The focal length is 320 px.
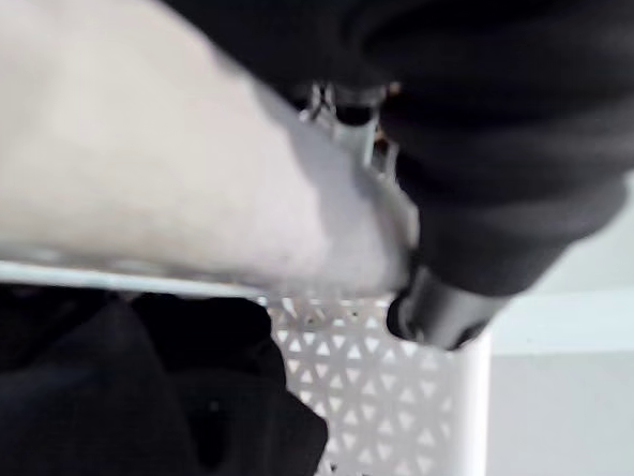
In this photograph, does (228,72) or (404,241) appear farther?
(404,241)

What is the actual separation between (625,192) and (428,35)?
0.099ft

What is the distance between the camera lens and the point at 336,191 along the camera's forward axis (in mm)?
54

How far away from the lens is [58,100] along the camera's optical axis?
33 millimetres

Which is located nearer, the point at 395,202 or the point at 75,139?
the point at 75,139

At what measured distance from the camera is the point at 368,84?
0.063 metres

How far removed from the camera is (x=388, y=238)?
0.064 metres

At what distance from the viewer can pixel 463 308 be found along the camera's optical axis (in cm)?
6.1

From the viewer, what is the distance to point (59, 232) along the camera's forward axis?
0.038 metres

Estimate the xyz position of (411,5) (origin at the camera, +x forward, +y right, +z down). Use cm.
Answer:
(3.7, 1.1, -2.6)

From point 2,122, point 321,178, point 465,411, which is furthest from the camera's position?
point 465,411

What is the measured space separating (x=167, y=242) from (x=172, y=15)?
0.094 ft

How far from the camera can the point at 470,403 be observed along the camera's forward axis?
0.105m

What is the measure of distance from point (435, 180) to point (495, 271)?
0.018 m

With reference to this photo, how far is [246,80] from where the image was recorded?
0.046 m

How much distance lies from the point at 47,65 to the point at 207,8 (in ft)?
0.084

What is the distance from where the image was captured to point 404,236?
67 mm

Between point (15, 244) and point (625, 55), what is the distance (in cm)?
7.9

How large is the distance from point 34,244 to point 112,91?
0.065 feet

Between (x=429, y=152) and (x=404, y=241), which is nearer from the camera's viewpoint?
(x=429, y=152)

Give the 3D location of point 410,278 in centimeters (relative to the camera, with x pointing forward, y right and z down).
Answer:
(7.0, 2.0, 0.9)

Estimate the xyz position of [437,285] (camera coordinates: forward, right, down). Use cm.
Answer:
(6.2, 2.3, 0.9)

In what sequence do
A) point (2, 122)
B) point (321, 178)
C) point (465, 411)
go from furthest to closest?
point (465, 411) > point (321, 178) > point (2, 122)
